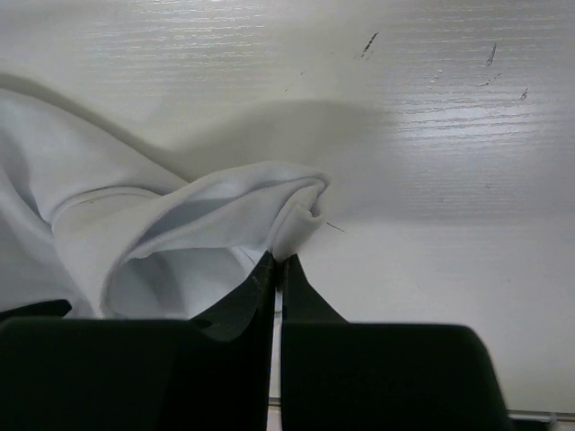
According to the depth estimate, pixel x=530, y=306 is 23.1 centimetres from the camera.
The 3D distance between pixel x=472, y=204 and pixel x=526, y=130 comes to 4.3 centimetres.
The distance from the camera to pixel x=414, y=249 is 20.5 centimetres.
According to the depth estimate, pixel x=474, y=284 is 22.1 centimetres from the camera.
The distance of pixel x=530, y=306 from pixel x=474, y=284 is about 4.7 centimetres.
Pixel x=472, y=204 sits 18.0 centimetres from the camera.
